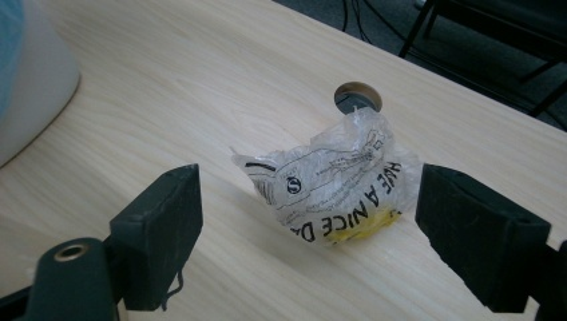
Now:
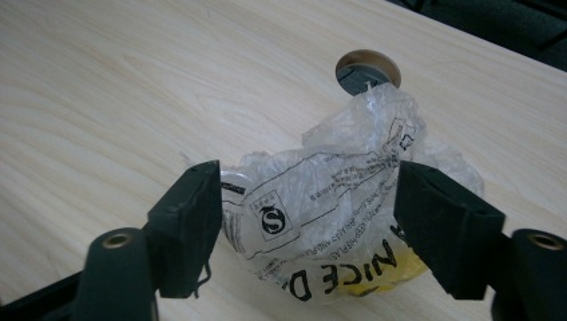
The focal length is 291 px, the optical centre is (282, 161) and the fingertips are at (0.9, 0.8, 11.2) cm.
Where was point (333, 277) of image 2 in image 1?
[329, 225]
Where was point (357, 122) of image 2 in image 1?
[347, 132]
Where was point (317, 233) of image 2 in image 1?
[320, 194]
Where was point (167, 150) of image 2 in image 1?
[211, 148]
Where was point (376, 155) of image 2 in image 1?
[358, 152]
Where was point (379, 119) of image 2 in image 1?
[361, 130]
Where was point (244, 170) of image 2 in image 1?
[274, 158]
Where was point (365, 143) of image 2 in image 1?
[352, 145]
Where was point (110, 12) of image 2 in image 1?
[166, 47]
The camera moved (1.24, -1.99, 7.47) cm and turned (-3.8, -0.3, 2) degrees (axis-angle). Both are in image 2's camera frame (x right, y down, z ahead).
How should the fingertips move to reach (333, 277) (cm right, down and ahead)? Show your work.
Same point in image 1: (329, 225)
Lens distortion: small
With the camera's turn undone = (329, 225) rotated by (3.8, 0.3, -2) degrees = (332, 203)
Disparity in y = 203 - 277 = -74 px
Pixels from centre = 203 - 161 = 42 px
Depth = (focal length * move down - pixels from centre * move ahead) / disparity = (291 * (-1.99) - 42 * 7.47) / (-74) = (-579.09 - 313.74) / (-74) = -892.83 / (-74) = 12.1 cm
Right of the camera = (x - centre x) * depth / focal length = (333 - 282) * 12.1 / 291 = 2.1 cm
Down from the camera = (y - centre y) * depth / focal length = (277 - 161) * 12.1 / 291 = 4.8 cm
Offset = (right, down, depth) - fingertips = (2.1, 4.8, 12.1) - (0.9, 0.8, 11.2) = (1.2, 4.0, 0.9) cm
Between the fingers? no
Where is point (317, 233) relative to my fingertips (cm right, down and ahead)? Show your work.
Same point in image 1: (320, 194)
Lens distortion: small
With the camera's turn undone = (320, 194) rotated by (3.8, 0.3, -2) degrees = (322, 173)
Disparity in y = 173 - 233 = -60 px
Pixels from centre = 173 - 161 = 12 px
Depth = (focal length * move down - pixels from centre * move ahead) / disparity = (291 * (-1.99) - 12 * 7.47) / (-60) = (-579.09 - 89.64) / (-60) = -668.73 / (-60) = 11.1 cm
Right of the camera = (x - centre x) * depth / focal length = (317 - 282) * 11.1 / 291 = 1.3 cm
Down from the camera = (y - centre y) * depth / focal length = (233 - 161) * 11.1 / 291 = 2.7 cm
Offset = (right, down, depth) - fingertips = (1.3, 2.7, 11.1) - (0.9, 0.8, 11.2) = (0.4, 1.9, -0.1) cm
Between the fingers? no
